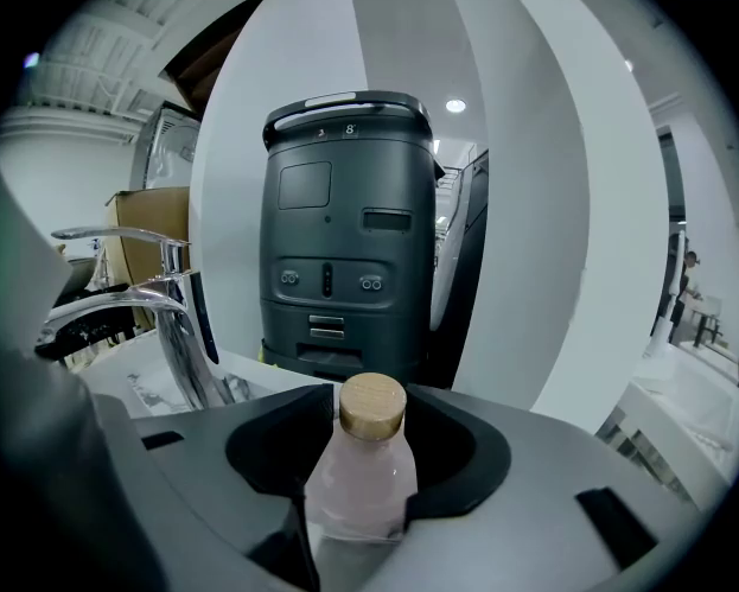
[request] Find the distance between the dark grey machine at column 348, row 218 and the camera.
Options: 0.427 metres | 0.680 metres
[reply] 0.427 metres
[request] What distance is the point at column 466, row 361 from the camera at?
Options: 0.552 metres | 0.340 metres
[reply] 0.340 metres
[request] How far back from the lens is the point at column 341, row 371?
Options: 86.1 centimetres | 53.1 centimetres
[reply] 53.1 centimetres
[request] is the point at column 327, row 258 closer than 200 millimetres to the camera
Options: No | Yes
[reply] No
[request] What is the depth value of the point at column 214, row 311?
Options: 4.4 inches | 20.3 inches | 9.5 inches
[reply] 20.3 inches
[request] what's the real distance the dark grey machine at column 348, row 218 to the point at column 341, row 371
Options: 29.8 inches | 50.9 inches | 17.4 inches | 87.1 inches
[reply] 17.4 inches
